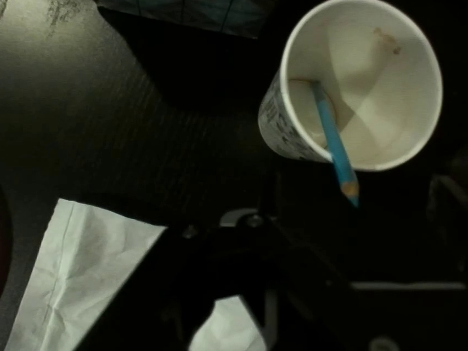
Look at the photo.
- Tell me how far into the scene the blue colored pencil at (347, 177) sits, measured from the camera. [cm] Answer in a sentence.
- The blue colored pencil at (347, 177) appears at a camera distance of 15.5 centimeters.
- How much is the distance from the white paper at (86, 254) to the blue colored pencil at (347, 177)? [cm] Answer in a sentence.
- The direct distance between the white paper at (86, 254) and the blue colored pencil at (347, 177) works out to 17.4 centimeters.
